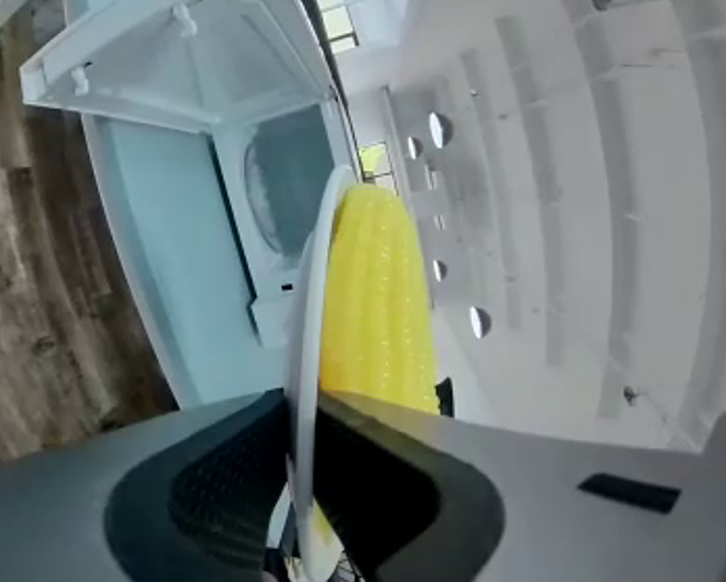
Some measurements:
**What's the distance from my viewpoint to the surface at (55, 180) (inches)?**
about 28.7 inches

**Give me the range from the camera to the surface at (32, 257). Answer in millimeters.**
about 653 millimeters

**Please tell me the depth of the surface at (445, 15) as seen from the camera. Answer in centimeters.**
about 356.9 centimeters

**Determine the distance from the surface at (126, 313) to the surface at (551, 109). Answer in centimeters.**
about 511.6 centimeters

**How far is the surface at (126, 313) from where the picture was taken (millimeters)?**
about 1049 millimeters

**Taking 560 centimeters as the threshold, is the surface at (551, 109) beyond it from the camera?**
no

